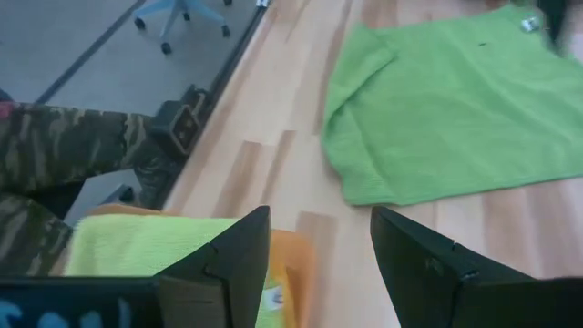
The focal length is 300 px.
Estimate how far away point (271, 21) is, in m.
0.494
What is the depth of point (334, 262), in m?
0.271
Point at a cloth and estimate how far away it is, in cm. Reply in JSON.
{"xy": [454, 113], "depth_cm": 36.3}
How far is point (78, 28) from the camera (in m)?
1.982
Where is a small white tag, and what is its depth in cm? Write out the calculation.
Location: (274, 292)
Endpoints: (273, 287), (273, 310)
Span in the image = 310 - 287 = 23 px
Actual span ~ 1.5 cm
Depth = focal length * actual span / span in the image = 300 * 1.5 / 23 = 19.6 cm
